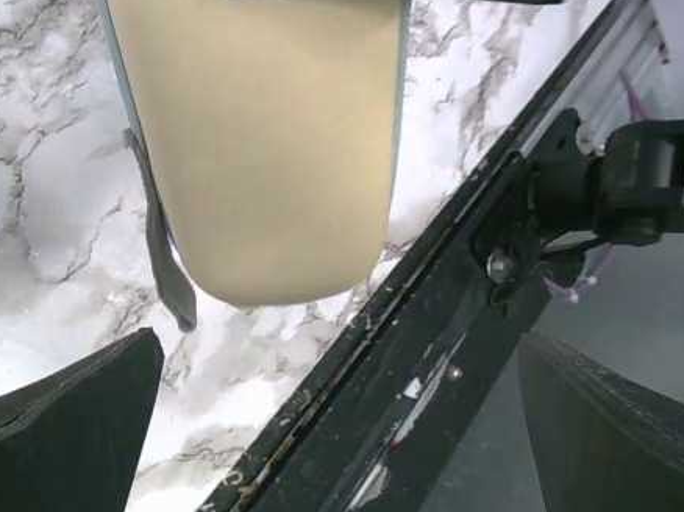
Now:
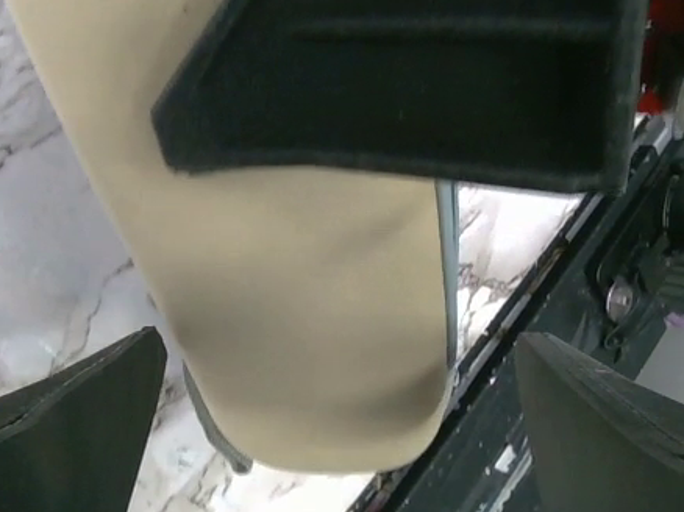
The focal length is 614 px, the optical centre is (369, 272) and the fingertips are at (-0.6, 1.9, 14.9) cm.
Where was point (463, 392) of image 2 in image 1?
[374, 332]
